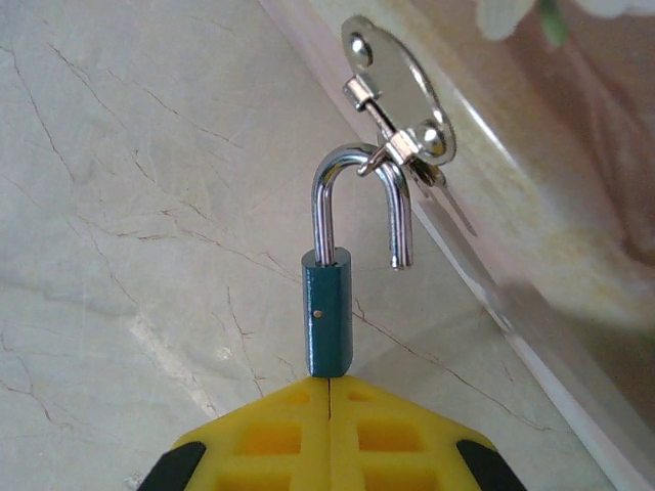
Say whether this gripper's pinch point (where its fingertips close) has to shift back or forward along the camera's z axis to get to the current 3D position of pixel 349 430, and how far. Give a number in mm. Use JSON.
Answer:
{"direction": "back", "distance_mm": 25}

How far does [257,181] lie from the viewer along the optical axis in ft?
0.440

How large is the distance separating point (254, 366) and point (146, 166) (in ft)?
0.258

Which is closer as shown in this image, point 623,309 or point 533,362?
point 623,309

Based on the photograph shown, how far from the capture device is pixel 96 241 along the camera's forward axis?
0.141 metres

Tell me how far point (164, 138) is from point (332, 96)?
61 millimetres

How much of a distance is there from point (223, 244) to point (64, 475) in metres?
0.095

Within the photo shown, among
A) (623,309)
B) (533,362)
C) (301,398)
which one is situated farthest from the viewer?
(533,362)

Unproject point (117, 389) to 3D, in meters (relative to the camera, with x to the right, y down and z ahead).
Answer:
(-0.070, 0.048, 0.135)

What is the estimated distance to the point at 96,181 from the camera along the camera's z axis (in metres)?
0.143

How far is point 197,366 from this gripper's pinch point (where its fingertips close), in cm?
5.8

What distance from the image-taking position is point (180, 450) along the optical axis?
2.46 inches

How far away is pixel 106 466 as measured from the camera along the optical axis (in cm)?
13.3

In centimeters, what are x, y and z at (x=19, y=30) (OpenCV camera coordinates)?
(-11.7, -8.4, 15.4)

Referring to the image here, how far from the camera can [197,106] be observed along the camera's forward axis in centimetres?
14.0

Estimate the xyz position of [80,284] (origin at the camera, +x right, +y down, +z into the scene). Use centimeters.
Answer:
(-8.5, 1.3, 14.0)

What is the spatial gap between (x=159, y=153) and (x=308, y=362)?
9.3 cm

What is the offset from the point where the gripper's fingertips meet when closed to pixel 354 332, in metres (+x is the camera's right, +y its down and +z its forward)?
(0.008, -0.008, 0.032)

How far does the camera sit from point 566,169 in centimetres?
4.0

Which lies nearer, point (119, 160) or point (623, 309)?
point (623, 309)

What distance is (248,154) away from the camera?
0.445ft

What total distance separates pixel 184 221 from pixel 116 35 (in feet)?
0.251

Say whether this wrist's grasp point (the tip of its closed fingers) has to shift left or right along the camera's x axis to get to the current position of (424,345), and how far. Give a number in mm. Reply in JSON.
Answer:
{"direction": "right", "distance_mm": 29}

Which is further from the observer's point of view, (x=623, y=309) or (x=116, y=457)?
(x=116, y=457)

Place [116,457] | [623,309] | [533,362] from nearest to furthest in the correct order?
1. [623,309]
2. [533,362]
3. [116,457]

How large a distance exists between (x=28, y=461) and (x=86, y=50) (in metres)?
0.148

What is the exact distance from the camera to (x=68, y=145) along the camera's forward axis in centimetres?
14.6
